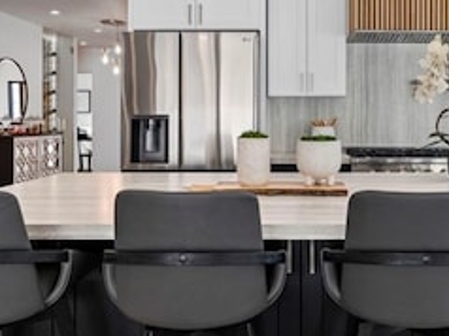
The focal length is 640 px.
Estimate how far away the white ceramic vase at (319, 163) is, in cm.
240.2
